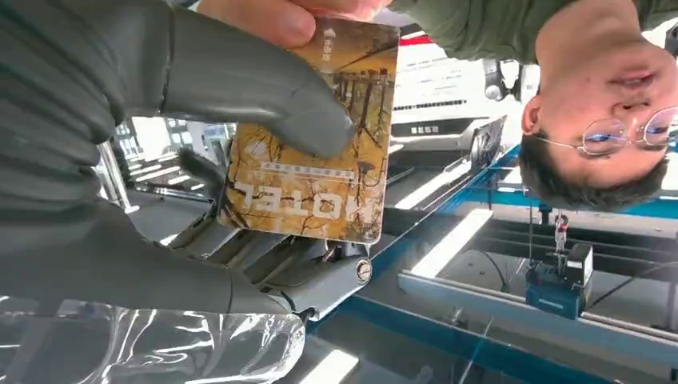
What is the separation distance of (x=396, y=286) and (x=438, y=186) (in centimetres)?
219.1

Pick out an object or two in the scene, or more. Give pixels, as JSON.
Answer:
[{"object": "brown card printed HOTEL", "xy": [319, 183]}]

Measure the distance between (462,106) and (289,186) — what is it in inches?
281.74

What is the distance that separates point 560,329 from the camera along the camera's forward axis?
205.2 cm

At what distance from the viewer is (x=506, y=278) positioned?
3.048 metres

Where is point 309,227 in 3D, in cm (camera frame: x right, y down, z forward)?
(-1.0, 1.1, 11.8)

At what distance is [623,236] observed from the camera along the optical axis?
10.073ft

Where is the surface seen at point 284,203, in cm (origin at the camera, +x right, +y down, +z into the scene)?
(-1.9, 0.3, 11.8)

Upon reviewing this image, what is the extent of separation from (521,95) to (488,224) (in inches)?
87.44

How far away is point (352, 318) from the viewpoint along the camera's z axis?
8.819 ft

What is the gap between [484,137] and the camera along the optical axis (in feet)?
16.042

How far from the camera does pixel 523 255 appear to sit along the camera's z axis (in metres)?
3.269

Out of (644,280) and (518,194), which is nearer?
(644,280)

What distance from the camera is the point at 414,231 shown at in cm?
370.6

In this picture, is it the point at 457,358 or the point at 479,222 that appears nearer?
the point at 457,358

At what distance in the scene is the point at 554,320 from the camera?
2.067 m

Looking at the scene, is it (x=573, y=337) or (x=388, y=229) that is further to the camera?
(x=388, y=229)

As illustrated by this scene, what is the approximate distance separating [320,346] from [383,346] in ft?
1.488
